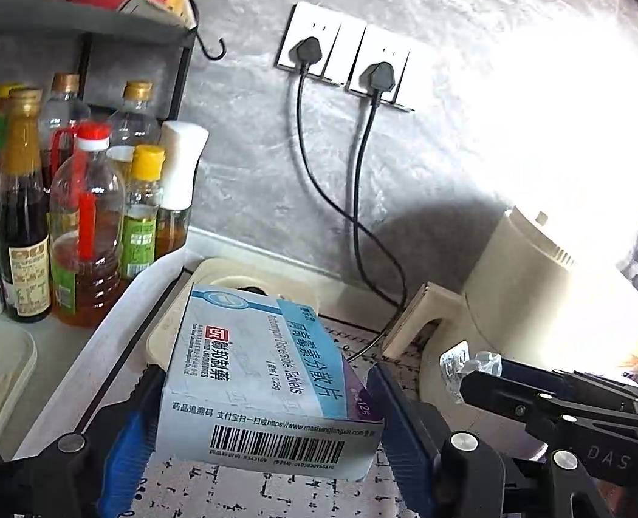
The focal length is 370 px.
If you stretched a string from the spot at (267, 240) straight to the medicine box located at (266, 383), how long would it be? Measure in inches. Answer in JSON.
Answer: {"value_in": 17.0}
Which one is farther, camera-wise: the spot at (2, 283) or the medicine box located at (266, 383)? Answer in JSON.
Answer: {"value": "spot at (2, 283)"}
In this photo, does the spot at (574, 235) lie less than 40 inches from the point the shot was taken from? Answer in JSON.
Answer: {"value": true}
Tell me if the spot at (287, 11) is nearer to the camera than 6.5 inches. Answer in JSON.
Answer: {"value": false}
